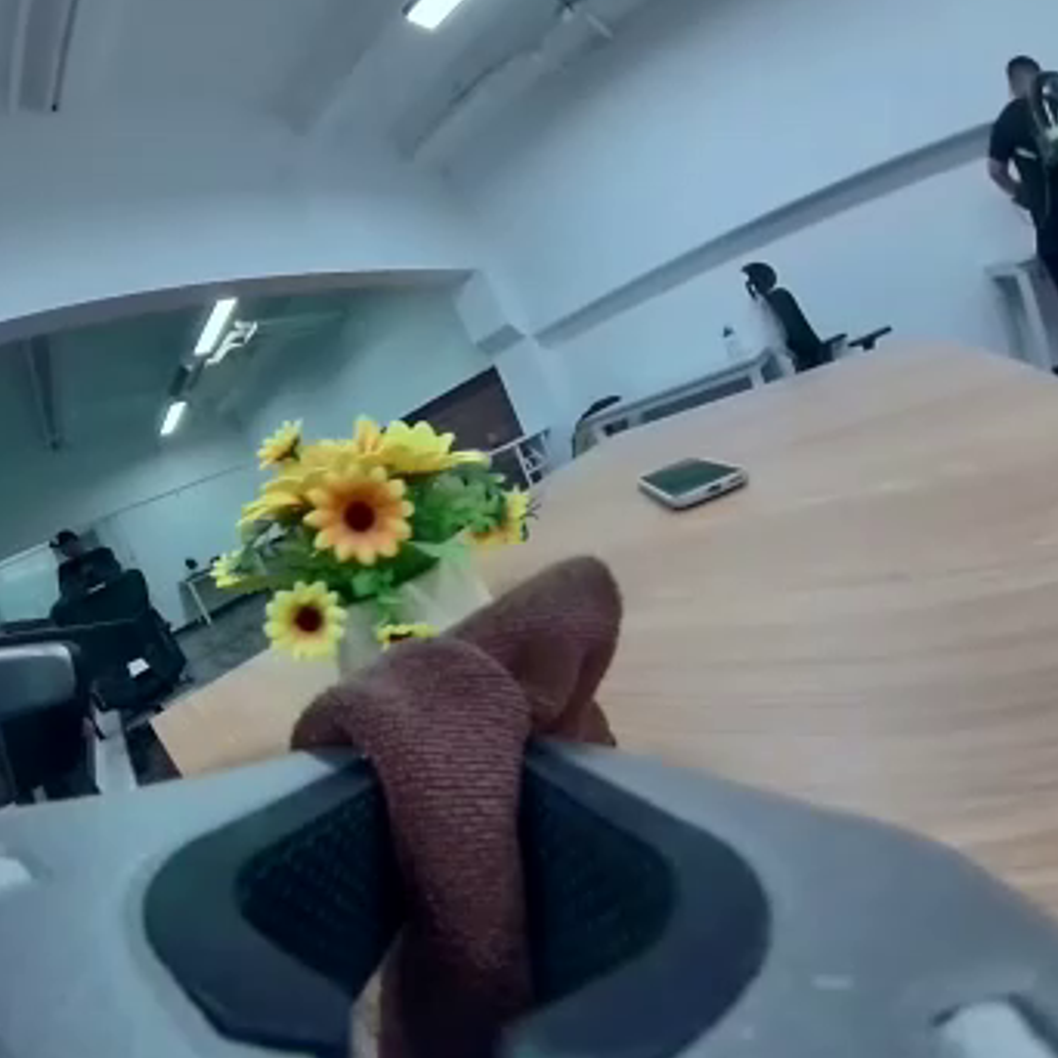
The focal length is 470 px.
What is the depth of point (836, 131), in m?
1.80
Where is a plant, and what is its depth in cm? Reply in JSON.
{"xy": [351, 521], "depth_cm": 24.1}
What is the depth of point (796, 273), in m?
2.35
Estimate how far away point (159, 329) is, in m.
4.18
